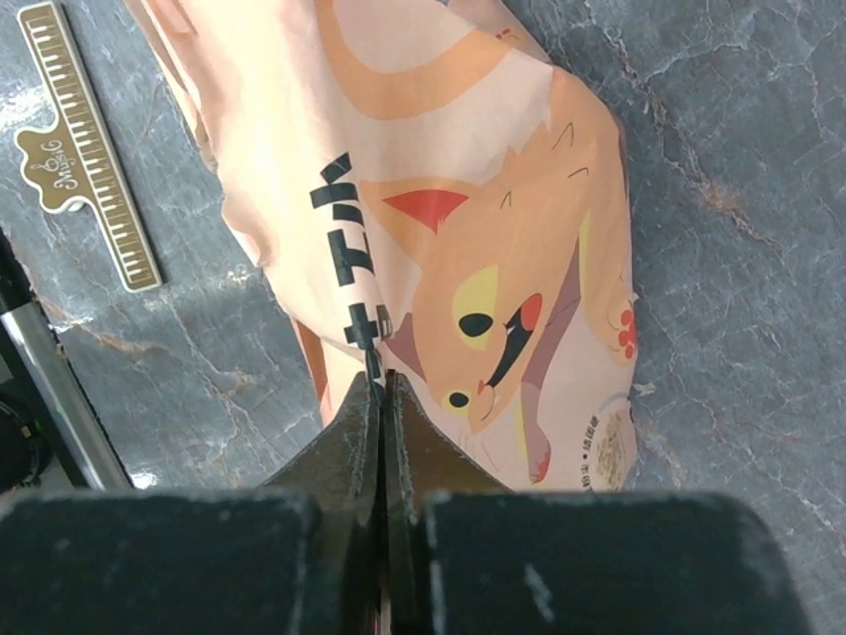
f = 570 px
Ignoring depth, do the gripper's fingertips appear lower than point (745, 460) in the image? No.
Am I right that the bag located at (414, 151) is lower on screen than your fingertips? No.
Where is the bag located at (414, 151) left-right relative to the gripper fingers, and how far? Just about 0.3 in right.
